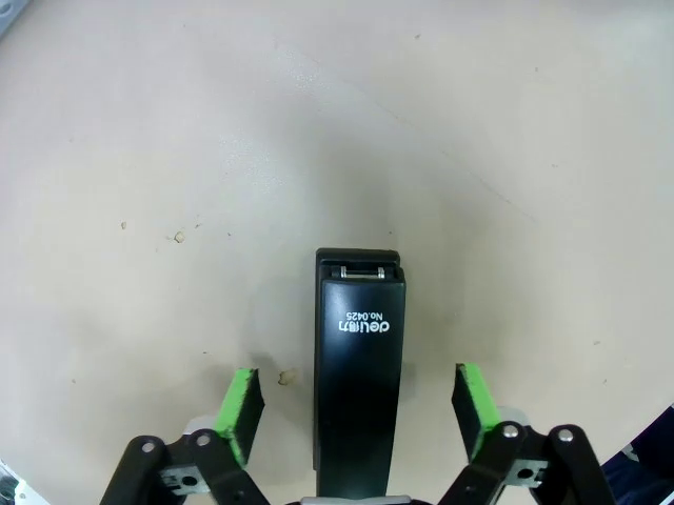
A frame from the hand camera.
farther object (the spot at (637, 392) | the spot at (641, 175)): The spot at (637, 392).
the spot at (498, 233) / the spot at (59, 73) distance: 8.0 in.
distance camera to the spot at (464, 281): 6.1 in.
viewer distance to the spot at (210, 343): 6.3 in.
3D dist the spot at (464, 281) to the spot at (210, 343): 4.5 in.
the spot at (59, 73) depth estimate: 4.8 in.
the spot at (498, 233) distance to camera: 5.8 in.
